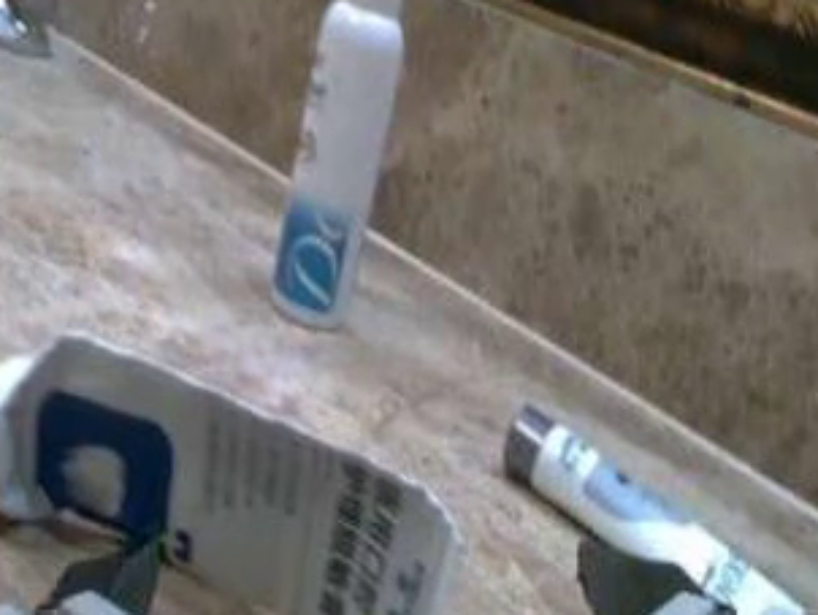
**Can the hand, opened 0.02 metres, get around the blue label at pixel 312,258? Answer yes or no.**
No

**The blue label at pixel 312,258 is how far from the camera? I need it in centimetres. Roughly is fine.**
Estimated at 41 centimetres.

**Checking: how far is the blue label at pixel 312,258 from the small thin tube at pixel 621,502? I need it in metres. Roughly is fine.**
Straight line: 0.16 metres.

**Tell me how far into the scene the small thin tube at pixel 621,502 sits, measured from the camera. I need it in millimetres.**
The camera is 327 millimetres from the small thin tube at pixel 621,502.

